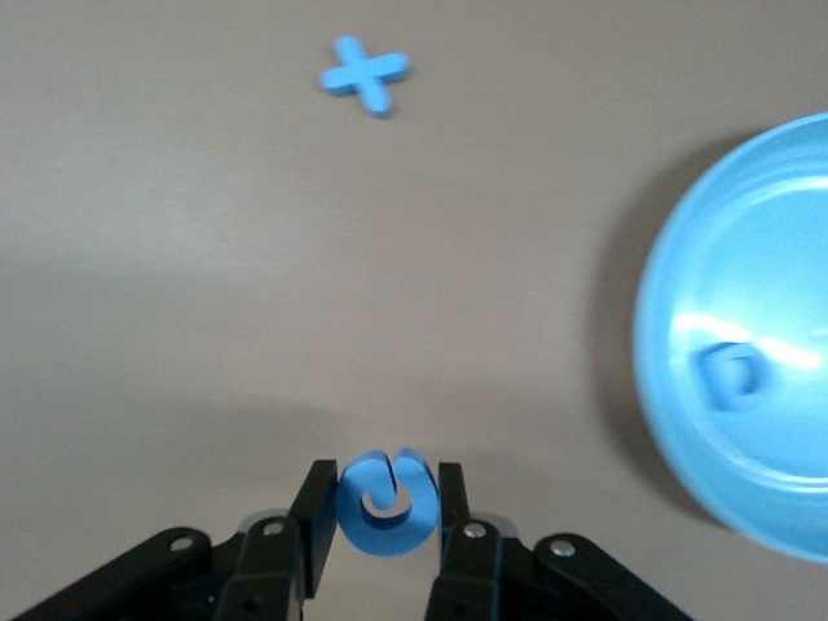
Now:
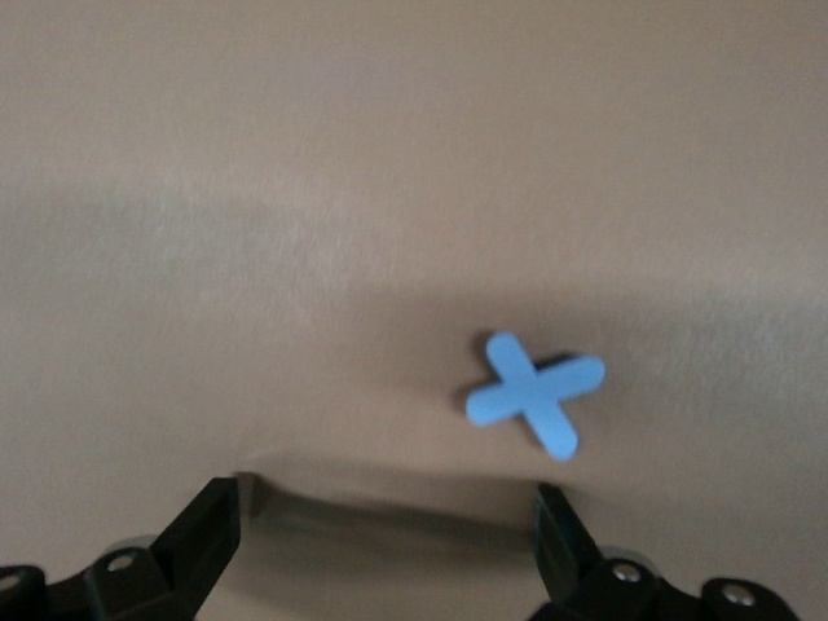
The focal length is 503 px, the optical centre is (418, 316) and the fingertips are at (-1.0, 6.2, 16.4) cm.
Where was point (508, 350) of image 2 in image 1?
[349, 44]
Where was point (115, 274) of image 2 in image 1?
out of view
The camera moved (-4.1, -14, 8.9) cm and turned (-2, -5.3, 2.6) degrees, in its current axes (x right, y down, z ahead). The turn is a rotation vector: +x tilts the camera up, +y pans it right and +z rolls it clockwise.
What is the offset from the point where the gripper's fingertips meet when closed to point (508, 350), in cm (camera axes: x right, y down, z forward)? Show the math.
Same point in image 1: (349, 44)
Lens distortion: small
With the camera's turn undone = (349, 44) rotated by (2, 5.3, -2.6) degrees = (382, 26)
Shift in y = 26 - 350 = -324 px
Pixels from centre = 26 - 316 = -290 px
Depth = (focal length * move down - pixels from centre * move ahead) / shift = (503 * (-14) - (-290) * 8.9) / (-324) = (-7042 - (-2581)) / (-324) = -4461 / (-324) = 13.8 cm
Right of the camera = (x - centre x) * depth / focal length = (508 - 418) * 13.8 / 503 = 2.5 cm
Down from the camera = (y - centre y) * depth / focal length = (350 - 316) * 13.8 / 503 = 0.9 cm
Offset = (right, down, depth) - fingertips = (2.5, 0.9, 13.8) - (-1.0, 6.2, 16.4) = (3.5, -5.3, -2.6) cm
If I closed now, would that point be between the fingertips? no
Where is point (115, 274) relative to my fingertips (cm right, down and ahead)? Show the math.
Same point in image 1: out of view, so can't triangulate
Depth: about 14.9 cm
Right of the camera = (x - centre x) * depth / focal length = (115 - 418) * 14.9 / 503 = -9.0 cm
Down from the camera = (y - centre y) * depth / focal length = (274 - 316) * 14.9 / 503 = -1.2 cm
Offset = (right, down, depth) - fingertips = (-9.0, -1.2, 14.9) - (-1.0, 6.2, 16.4) = (-8.0, -7.4, -1.5) cm
If I closed now, would that point be between the fingertips? no
